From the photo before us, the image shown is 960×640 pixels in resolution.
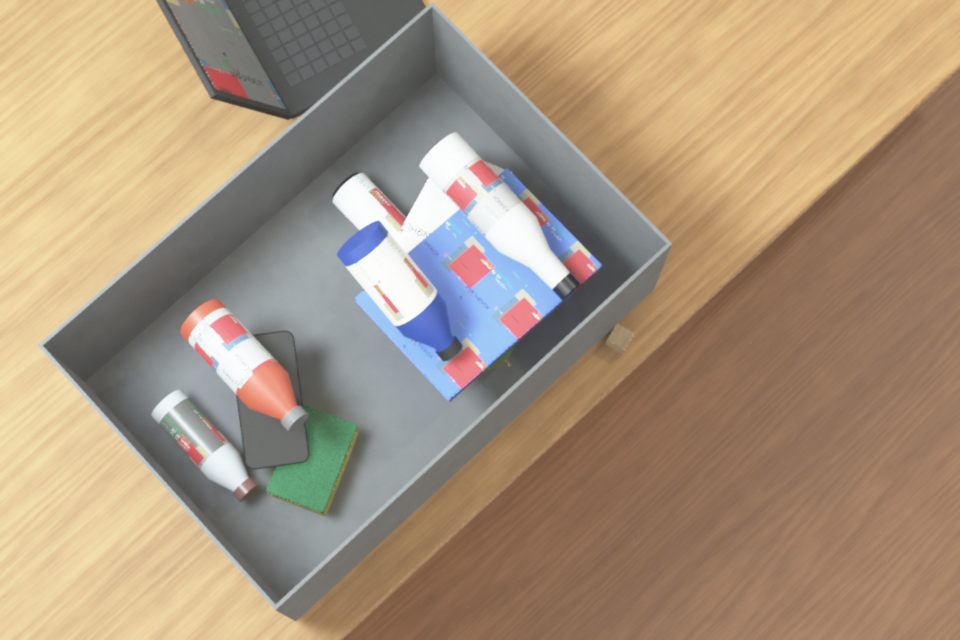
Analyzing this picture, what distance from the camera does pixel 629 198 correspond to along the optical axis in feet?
7.390

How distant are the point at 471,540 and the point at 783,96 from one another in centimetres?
88.5

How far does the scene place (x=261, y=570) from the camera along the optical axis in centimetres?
214.6

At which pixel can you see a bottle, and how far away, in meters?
(204, 443), 2.131 meters

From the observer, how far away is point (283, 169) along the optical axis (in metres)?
2.132

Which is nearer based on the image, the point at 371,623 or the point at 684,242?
the point at 684,242

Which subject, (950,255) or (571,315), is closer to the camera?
(571,315)

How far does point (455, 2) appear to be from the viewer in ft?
7.583

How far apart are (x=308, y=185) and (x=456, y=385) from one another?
14.17 inches

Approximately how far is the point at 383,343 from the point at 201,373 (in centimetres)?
22.8

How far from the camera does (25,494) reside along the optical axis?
2170mm

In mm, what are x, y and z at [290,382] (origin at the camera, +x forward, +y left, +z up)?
(2123, 226, -75)

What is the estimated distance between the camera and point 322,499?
2.126m

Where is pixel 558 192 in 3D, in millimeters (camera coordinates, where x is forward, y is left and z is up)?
(2233, -99, 160)

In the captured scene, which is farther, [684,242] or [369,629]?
[369,629]

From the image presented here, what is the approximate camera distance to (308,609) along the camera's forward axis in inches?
84.01

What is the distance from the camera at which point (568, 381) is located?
220.0cm

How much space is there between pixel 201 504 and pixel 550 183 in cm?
58.6
